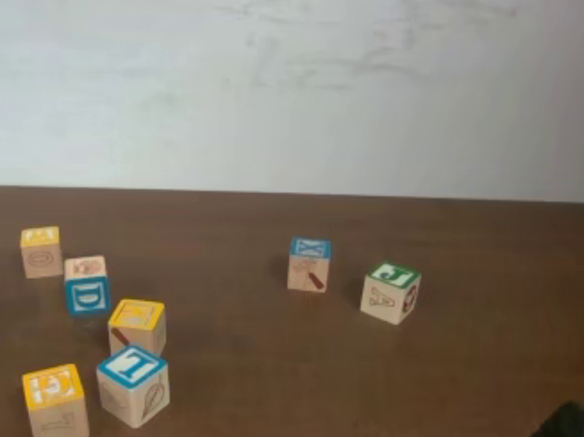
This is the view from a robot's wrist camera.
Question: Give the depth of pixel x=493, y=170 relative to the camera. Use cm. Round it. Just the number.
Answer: 64

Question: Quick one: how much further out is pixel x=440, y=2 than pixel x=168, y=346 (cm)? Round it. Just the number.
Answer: 18

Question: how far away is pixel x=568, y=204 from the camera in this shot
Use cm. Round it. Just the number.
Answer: 66

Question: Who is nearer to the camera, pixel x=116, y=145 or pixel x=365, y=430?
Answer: pixel x=365, y=430

